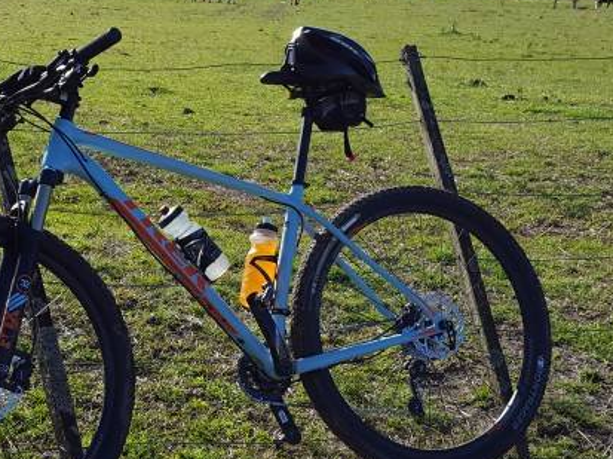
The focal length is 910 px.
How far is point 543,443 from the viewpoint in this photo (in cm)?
432

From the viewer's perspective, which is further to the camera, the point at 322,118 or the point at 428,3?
the point at 428,3

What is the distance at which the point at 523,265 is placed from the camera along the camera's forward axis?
418cm

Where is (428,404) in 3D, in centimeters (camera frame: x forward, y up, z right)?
(457, -87, 60)

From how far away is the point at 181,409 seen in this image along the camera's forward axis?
4.35 metres

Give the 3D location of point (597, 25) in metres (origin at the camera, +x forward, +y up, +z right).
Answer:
(37.14, 7.96, 11.34)

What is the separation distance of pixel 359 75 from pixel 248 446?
170cm

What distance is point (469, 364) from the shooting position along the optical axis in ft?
16.6

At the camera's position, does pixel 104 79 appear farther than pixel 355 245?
Yes

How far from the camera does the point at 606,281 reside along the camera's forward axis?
22.0 feet

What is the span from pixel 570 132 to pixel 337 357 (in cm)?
984

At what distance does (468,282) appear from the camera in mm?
4323

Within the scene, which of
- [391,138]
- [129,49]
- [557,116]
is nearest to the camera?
[391,138]

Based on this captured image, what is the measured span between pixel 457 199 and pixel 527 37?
2841 centimetres

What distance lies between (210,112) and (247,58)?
29.1ft

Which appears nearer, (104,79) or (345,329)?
(345,329)

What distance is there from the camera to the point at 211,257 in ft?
11.3

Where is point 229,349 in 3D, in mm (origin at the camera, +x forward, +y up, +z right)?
(5107, -682, -439)

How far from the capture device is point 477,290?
4.33 m

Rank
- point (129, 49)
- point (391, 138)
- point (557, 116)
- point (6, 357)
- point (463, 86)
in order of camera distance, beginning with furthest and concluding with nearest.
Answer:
point (129, 49), point (463, 86), point (557, 116), point (391, 138), point (6, 357)

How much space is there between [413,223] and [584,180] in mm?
3401

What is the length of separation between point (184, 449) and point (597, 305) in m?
3.36

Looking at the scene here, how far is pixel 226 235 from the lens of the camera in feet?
24.1
